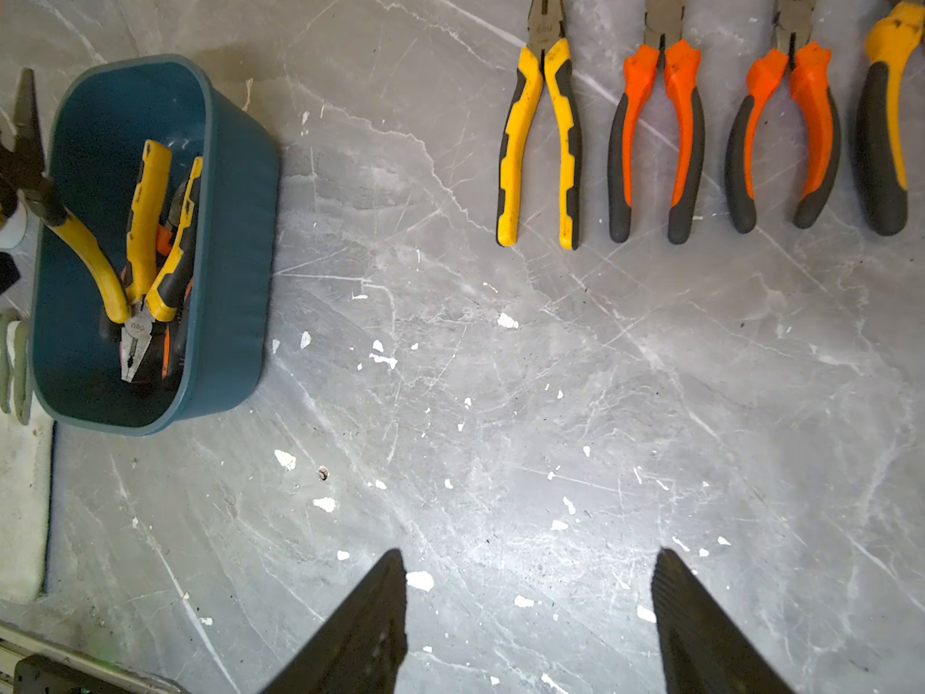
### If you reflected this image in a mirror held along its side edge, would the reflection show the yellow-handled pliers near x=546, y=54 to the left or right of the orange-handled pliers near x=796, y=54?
right

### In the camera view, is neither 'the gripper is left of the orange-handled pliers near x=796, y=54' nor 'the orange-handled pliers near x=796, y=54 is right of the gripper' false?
yes

